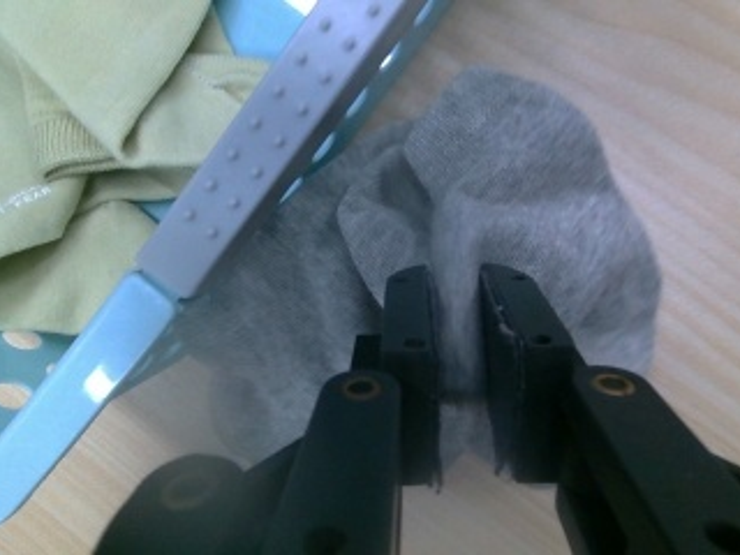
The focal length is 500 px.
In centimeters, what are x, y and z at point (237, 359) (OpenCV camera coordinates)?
(-4.2, 2.6, 16.3)

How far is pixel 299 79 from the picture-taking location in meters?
0.077

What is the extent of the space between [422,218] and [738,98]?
99mm

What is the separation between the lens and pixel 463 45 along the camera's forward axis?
0.491 feet

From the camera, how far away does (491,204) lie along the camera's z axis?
12.7cm

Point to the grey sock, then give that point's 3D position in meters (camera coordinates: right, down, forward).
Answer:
[523,232], at (0.039, -0.011, 0.124)

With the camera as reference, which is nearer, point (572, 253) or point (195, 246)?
point (195, 246)

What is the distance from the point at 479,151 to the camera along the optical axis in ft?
0.411

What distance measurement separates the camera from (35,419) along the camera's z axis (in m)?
0.090

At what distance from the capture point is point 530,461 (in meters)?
0.079

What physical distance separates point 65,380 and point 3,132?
4.71 inches

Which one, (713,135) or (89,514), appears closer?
(713,135)

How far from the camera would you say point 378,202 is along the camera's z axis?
14.6 cm

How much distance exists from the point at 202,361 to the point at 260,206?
0.105 meters

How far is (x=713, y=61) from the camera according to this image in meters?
0.137

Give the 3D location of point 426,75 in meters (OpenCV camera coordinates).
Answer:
(0.018, -0.062, 0.153)

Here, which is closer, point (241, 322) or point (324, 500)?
point (324, 500)

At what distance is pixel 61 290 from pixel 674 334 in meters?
0.180
